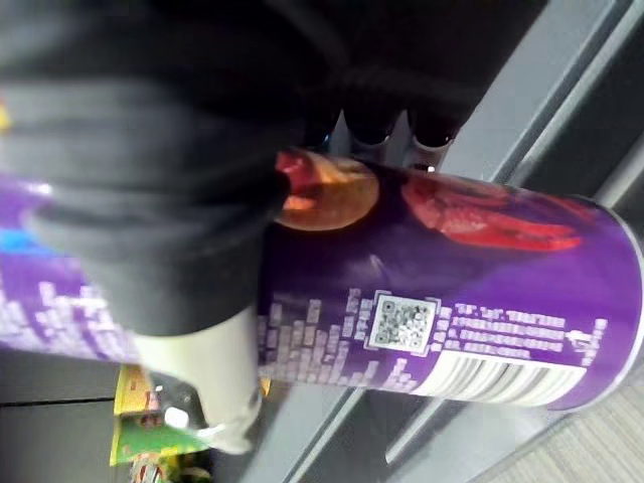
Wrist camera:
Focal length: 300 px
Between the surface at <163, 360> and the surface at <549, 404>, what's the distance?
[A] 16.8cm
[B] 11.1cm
[B]
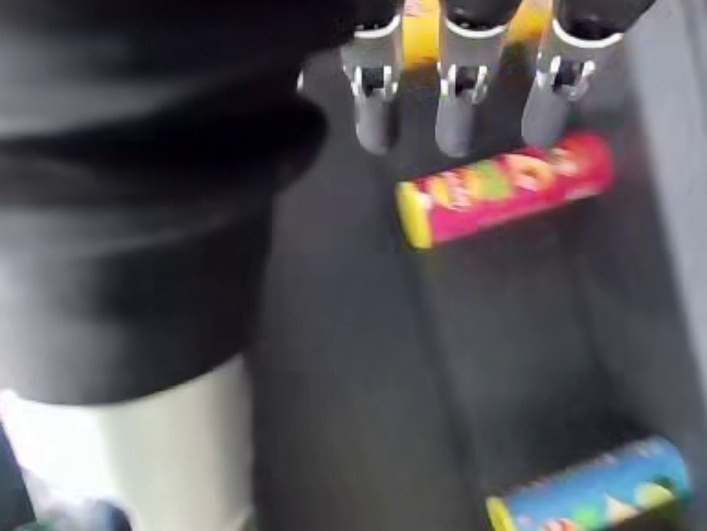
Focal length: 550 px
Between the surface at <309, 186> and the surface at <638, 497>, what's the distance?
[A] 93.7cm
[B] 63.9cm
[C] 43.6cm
[C]
